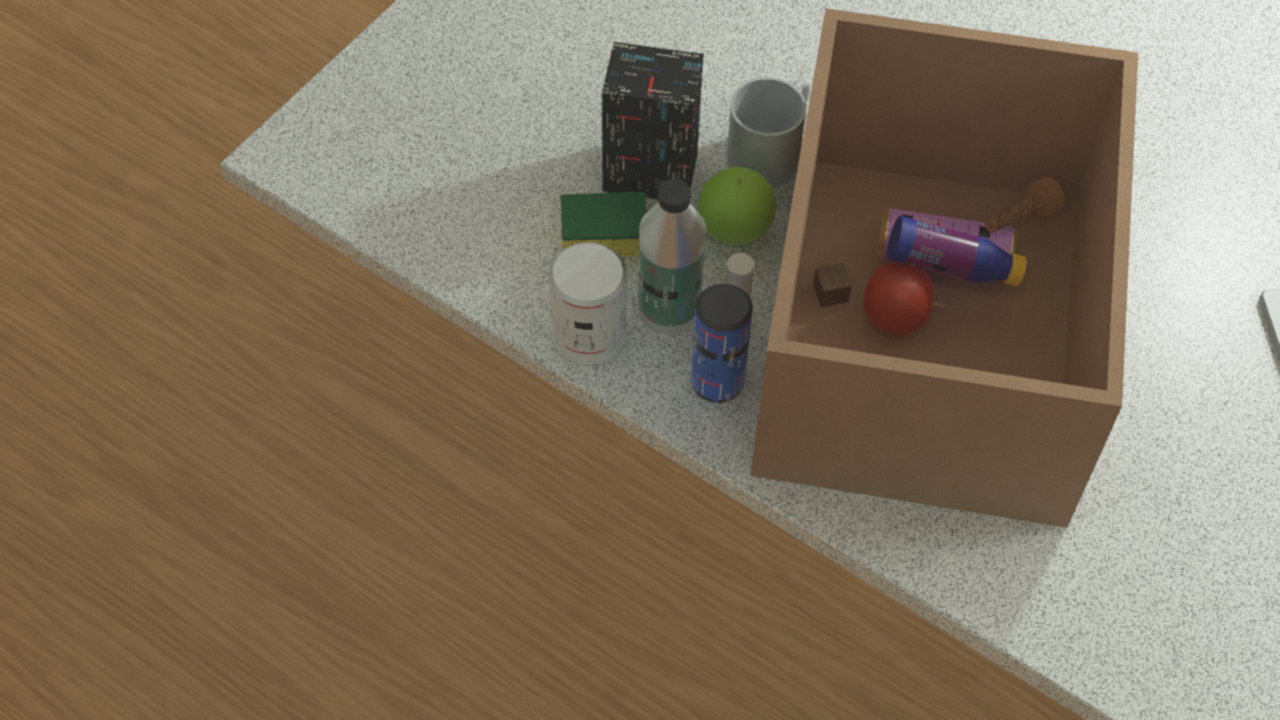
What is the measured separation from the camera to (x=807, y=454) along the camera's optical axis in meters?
1.698

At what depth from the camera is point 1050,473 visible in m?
1.650

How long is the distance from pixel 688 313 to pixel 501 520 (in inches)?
31.20

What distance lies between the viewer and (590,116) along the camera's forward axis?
198.7 cm

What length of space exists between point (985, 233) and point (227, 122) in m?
1.468

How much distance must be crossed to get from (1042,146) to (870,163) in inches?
7.09

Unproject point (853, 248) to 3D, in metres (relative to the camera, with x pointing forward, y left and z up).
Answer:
(1.893, -0.219, 0.114)

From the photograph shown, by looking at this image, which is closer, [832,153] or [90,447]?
[832,153]

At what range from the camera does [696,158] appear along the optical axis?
1.951 meters

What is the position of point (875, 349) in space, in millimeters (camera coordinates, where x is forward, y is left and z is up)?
(1827, -233, 10)

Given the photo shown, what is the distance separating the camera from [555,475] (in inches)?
100.83

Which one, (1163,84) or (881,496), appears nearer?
(881,496)

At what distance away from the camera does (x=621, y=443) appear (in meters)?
2.590

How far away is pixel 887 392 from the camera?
1587mm

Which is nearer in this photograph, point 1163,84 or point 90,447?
point 1163,84

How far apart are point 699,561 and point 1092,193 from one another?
88.4 cm

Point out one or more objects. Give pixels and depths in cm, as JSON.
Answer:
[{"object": "mug", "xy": [768, 115], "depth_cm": 195.3}, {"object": "cube", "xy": [832, 285], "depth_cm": 183.2}]

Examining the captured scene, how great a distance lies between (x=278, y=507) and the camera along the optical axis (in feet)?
8.296
